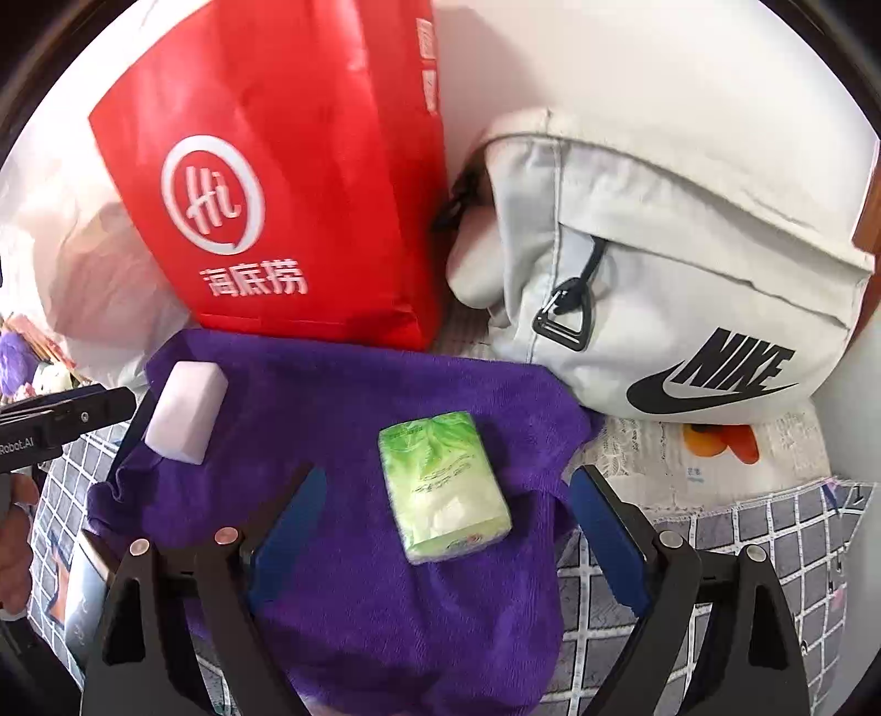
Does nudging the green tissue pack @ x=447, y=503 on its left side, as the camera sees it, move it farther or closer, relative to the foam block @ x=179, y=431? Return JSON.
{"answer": "farther"}
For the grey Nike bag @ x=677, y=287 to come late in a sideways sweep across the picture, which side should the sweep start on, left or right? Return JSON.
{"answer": "left"}
